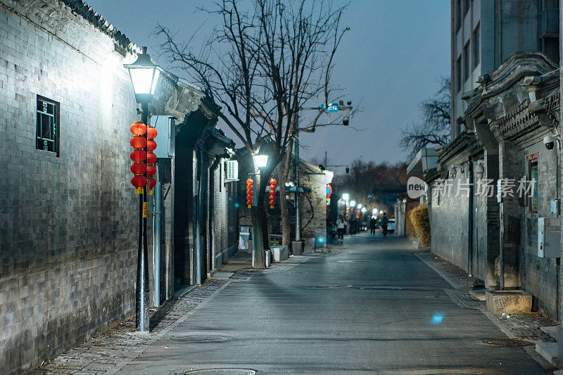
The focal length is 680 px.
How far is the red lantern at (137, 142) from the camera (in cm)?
1068.8
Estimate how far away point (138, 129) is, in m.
10.695
